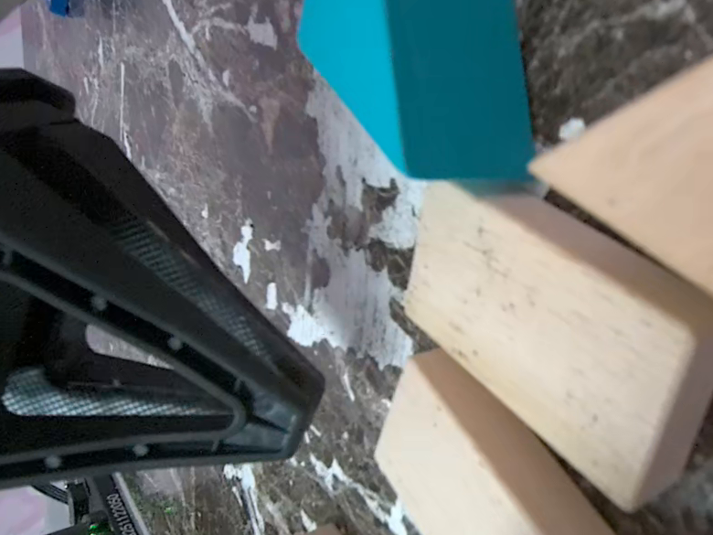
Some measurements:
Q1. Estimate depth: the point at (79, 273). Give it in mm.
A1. 132 mm

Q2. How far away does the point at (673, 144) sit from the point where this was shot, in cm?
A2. 5.5 cm

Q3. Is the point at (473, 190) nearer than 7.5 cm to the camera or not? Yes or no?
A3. no

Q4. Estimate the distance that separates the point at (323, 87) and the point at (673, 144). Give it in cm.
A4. 13.0 cm

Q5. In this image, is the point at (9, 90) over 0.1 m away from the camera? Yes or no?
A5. yes

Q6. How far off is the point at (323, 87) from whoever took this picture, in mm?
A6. 175 mm

